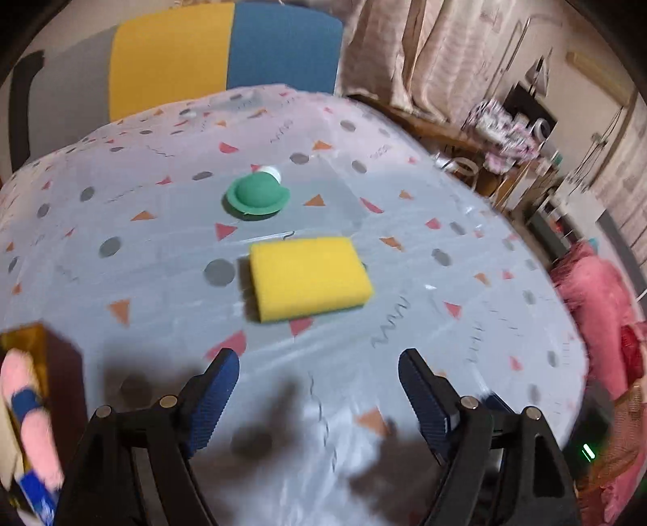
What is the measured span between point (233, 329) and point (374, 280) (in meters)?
0.15

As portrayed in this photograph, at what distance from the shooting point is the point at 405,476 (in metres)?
0.15

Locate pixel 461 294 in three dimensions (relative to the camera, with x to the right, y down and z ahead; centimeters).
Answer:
(18.9, 1.6, 28.7)

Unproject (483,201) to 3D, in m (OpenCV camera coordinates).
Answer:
(0.391, -0.191, 0.470)

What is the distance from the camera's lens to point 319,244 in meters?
0.23

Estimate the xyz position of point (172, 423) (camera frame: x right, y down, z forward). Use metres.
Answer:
(-0.046, 0.045, 0.060)

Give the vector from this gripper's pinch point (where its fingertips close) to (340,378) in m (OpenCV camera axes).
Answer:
(0.020, 0.045, 0.067)

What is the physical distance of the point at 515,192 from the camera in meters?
1.54

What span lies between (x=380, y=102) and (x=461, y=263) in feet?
2.63

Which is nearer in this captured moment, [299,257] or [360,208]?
[299,257]

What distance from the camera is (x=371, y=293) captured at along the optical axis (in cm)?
22.5

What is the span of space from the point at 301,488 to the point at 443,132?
1082mm

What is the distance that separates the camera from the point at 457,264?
0.32 m

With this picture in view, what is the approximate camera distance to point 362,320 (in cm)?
23.4

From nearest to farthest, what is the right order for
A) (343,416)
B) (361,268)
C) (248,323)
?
(343,416)
(248,323)
(361,268)

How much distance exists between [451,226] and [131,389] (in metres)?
0.47

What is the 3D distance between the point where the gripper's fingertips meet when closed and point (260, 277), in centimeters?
9.0

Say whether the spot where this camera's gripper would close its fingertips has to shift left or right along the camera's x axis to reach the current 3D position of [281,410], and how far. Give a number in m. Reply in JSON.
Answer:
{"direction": "left", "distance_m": 0.027}

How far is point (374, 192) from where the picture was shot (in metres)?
0.36

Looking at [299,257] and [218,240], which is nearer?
[299,257]

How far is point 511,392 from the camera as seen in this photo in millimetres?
215

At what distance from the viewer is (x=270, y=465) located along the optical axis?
0.472 ft

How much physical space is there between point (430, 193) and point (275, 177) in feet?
0.95

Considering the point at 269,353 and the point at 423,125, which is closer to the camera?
the point at 269,353

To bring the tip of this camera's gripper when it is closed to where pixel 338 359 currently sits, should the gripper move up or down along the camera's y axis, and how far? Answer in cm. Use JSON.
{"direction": "down", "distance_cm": 3.1}

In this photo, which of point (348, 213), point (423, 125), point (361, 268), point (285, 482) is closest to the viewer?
point (285, 482)

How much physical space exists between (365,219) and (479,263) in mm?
202
